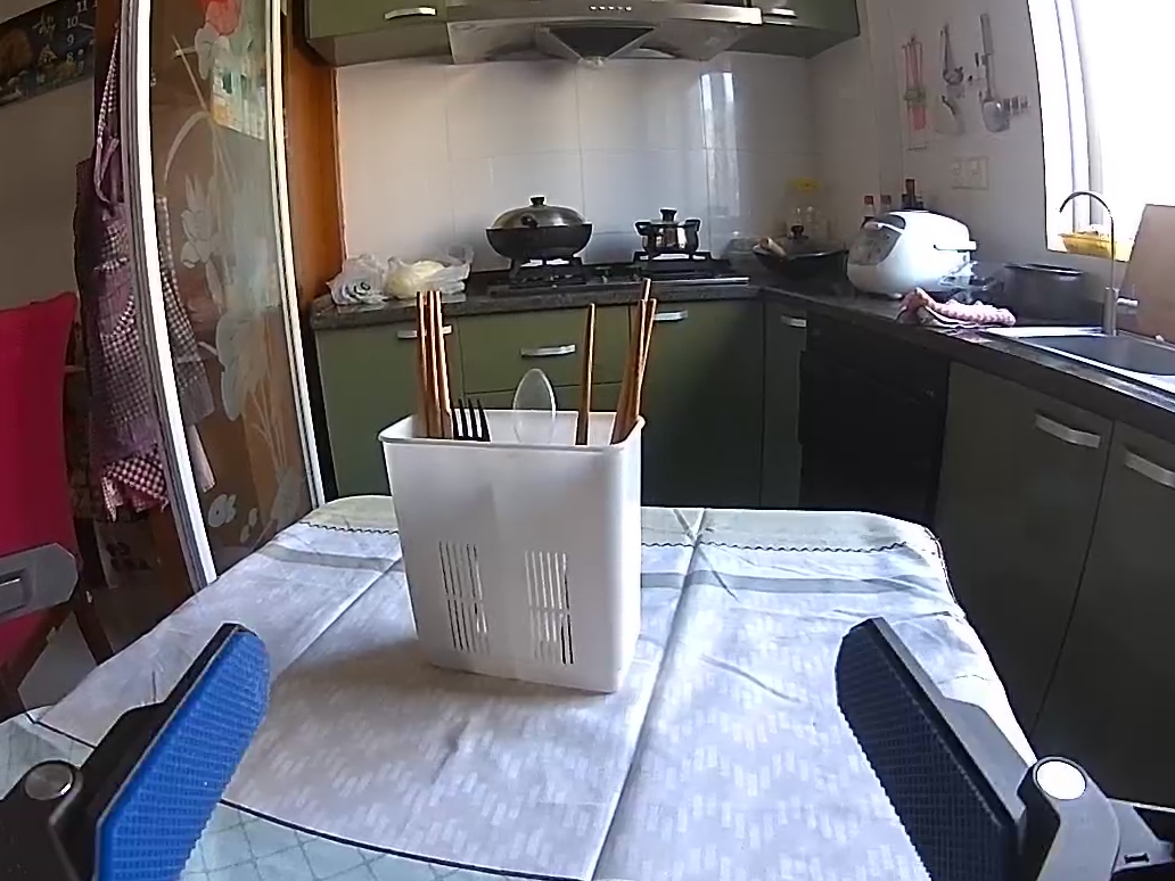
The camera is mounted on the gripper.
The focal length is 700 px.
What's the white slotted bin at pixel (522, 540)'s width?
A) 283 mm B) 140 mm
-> B)
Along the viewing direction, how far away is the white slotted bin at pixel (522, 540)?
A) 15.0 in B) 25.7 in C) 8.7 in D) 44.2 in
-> A)
